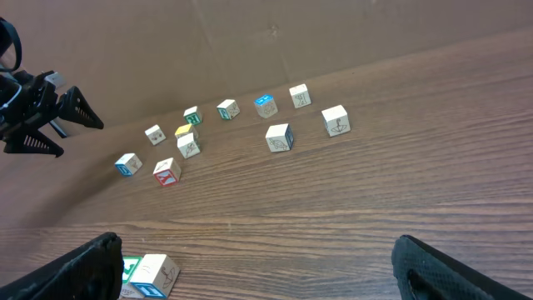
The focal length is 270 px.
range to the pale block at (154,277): 0.257 meters
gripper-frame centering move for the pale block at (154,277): 0.106 meters to the left; 0.148 meters down
